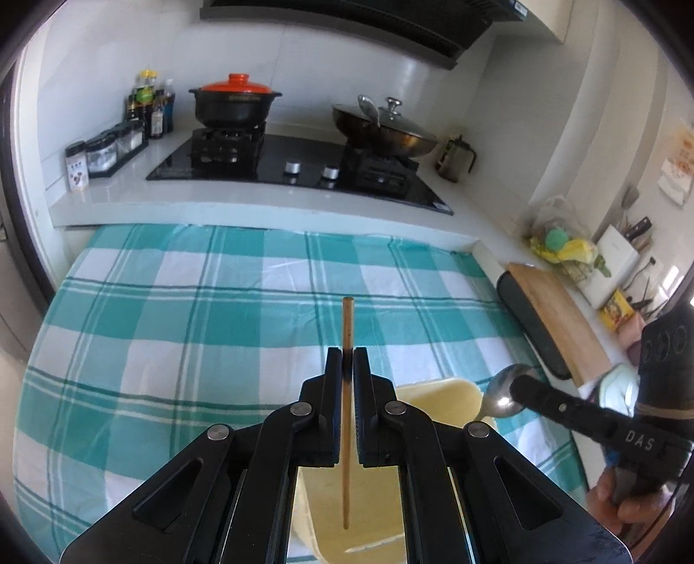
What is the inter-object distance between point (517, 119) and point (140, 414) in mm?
1159

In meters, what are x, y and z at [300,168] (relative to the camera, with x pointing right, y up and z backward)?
(-0.106, 0.285, -0.594)

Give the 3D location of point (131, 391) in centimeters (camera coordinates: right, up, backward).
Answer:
(-24.3, -11.8, -21.5)

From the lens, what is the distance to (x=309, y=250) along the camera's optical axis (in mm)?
470

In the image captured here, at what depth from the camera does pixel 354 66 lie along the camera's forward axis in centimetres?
70.7

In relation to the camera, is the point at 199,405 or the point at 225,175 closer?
the point at 199,405

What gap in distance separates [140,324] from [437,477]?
371 millimetres

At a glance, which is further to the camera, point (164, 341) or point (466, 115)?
point (466, 115)

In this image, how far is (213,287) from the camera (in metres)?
0.36

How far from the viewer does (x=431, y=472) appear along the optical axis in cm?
4.9

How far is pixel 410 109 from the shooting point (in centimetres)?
85.3

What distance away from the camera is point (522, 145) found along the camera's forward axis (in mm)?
642

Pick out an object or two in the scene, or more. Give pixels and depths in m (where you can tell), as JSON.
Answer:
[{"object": "spoon bowl", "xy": [505, 391], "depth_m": 0.142}, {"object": "wooden chopstick", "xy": [346, 412]}, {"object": "red-lidded pot", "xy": [237, 102], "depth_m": 0.476}, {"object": "open cream-yellow utensil bin", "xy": [434, 399], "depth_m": 0.197}, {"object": "lidded wok", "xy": [384, 126], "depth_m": 0.535}, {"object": "wooden cutting board", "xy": [560, 313], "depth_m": 0.432}]

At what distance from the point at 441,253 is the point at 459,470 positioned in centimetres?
58.4

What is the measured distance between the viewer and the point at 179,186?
431 mm

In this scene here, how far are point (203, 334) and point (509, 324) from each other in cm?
55.3

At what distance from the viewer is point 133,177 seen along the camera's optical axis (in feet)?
1.39
